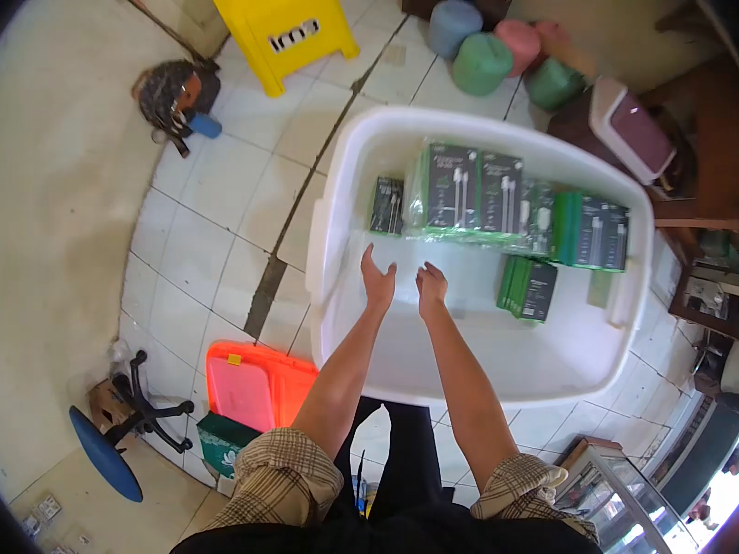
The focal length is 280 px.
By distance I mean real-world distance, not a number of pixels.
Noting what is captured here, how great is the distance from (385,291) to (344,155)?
239 millimetres

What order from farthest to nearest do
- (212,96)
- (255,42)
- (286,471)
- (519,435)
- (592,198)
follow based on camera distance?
(519,435) > (212,96) > (255,42) > (592,198) > (286,471)

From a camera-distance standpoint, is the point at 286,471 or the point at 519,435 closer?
the point at 286,471

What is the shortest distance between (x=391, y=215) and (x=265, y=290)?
0.473 meters

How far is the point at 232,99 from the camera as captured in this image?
789mm

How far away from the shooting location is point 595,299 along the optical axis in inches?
22.12

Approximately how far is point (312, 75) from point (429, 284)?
2.613 feet

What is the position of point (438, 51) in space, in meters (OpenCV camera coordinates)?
(0.236, -0.764, 0.715)

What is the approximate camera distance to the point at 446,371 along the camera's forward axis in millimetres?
374

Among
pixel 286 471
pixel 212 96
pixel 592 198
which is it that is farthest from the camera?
pixel 212 96

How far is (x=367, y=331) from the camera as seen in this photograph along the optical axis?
39.5 cm

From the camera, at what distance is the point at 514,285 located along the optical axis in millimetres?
712

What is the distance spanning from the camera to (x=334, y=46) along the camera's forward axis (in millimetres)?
685

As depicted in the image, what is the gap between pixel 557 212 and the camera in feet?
1.742

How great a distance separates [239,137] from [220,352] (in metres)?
0.762

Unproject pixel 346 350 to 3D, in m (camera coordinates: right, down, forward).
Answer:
(-0.029, 0.092, 0.349)

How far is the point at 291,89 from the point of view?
30.71 inches

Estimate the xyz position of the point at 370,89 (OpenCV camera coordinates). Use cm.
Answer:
(0.1, -61.2, 78.3)

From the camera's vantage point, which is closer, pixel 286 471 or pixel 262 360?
pixel 286 471

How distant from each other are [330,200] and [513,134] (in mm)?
394

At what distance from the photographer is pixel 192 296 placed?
0.891 m

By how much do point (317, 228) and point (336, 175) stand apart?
0.090 metres
